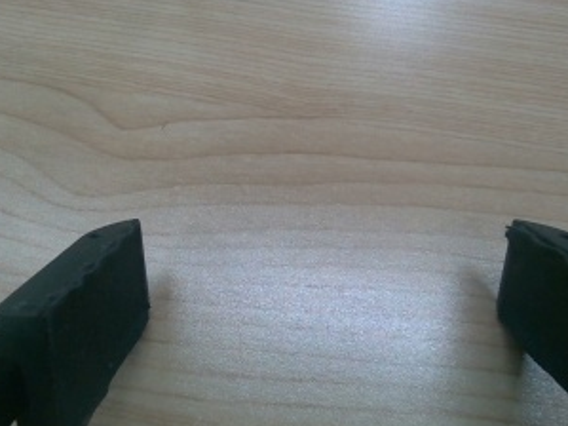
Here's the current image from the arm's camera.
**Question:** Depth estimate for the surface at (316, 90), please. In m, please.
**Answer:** I'd say 0.134 meters.

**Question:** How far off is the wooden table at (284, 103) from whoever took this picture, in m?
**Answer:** It's about 0.132 meters away.

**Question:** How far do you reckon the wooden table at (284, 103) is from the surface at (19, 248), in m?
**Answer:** I'd say 0.086 meters.

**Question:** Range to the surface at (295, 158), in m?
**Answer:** I'd say 0.122 meters.

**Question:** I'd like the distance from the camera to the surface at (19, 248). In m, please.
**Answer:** I'd say 0.109 meters.

